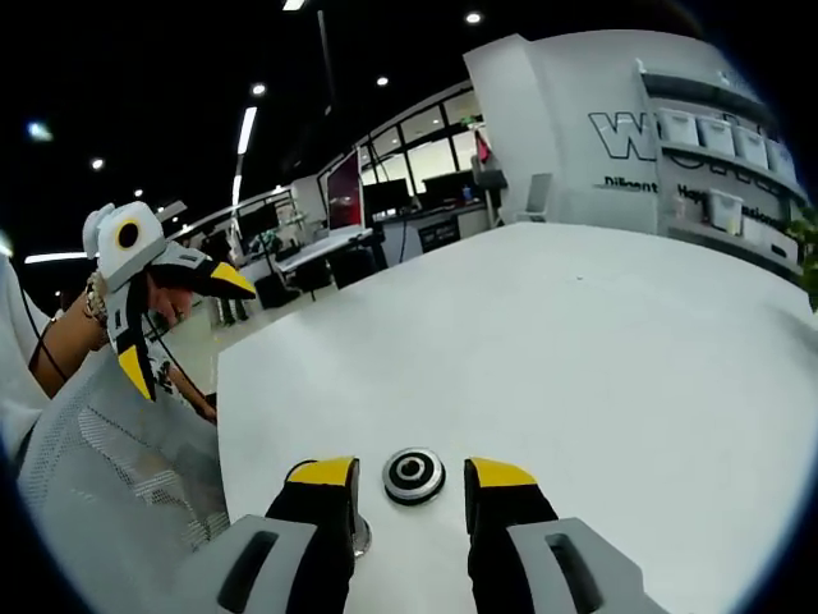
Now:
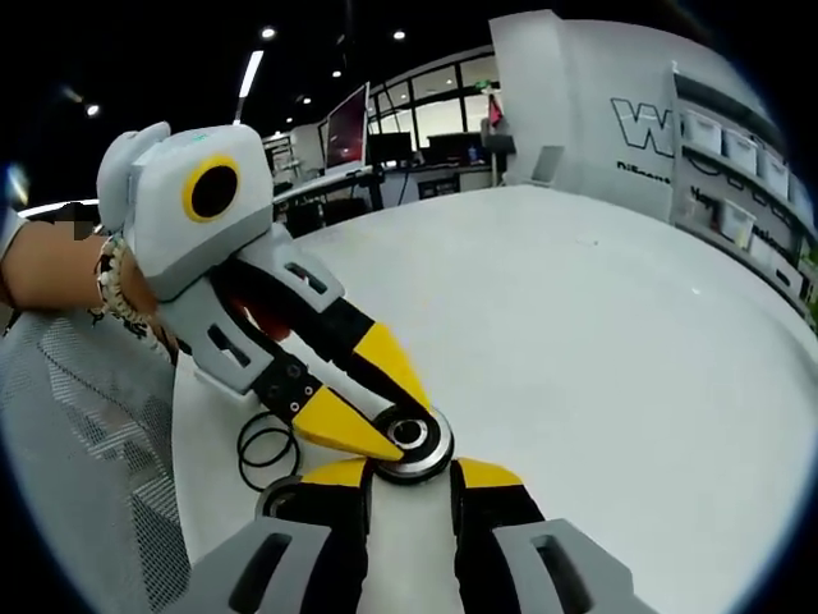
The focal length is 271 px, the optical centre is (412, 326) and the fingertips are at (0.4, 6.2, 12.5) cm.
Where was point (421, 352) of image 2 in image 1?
[427, 403]
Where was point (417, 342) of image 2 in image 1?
[427, 393]
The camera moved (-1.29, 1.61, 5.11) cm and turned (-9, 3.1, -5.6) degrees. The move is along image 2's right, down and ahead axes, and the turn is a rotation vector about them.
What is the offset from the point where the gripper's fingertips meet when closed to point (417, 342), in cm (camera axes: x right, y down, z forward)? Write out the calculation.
In image 1: (427, 393)
Lens distortion: small
With the camera's turn undone = (427, 393) rotated by (9, -3.1, 5.6) degrees = (408, 350)
Disparity in x = 408 − 417 = -9 px, too small to triangulate
Depth ≈ 20.7 cm
Right of the camera = (x − centre x) × depth / focal length = (417 − 412) × 20.7 / 271 = 0.4 cm
Down from the camera = (y − centre y) × depth / focal length = (342 − 326) × 20.7 / 271 = 1.2 cm
Offset = (right, down, depth) − fingertips = (0.4, 1.2, 20.7) − (0.4, 6.2, 12.5) = (0.0, -5.0, 8.2) cm
Between the fingers? no
